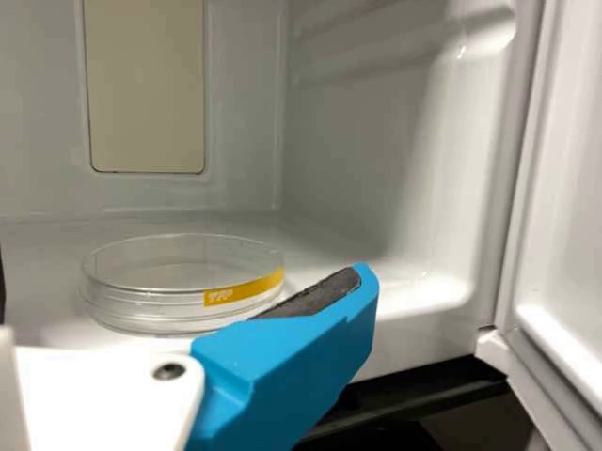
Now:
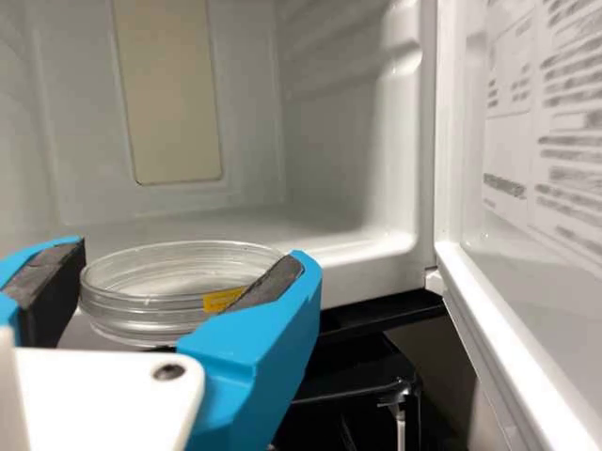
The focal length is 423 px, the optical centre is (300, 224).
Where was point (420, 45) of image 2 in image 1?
[516, 13]
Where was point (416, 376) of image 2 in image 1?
out of view
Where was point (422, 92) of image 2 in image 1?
[510, 80]
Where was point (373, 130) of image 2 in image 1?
[416, 125]
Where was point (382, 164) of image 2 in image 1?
[425, 175]
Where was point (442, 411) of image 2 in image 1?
out of view
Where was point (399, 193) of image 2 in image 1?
[451, 220]
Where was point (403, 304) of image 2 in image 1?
[445, 376]
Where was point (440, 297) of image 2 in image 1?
[494, 366]
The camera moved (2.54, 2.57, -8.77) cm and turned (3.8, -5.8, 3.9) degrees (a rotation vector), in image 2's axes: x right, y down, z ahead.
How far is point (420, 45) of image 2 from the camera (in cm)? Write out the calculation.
In image 1: (516, 13)
Lens distortion: small
Without the rotation = (516, 13) rotated by (-3.8, 5.8, -3.9) degrees = (550, 20)
Parallax in x = 550 - 420 = 130 px
Pixels from centre = 550 - 300 = 250 px
Depth = (focal length * move right - pixels from centre * move ahead) / parallax = (423 * 2.54 - 250 * (-8.77)) / 130 = (1074.42 - (-2192.5)) / 130 = 3266.92 / 130 = 25.1 cm
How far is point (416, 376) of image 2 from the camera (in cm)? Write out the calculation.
In image 1: out of view, so can't triangulate
Estimated depth ≈ 25.7 cm
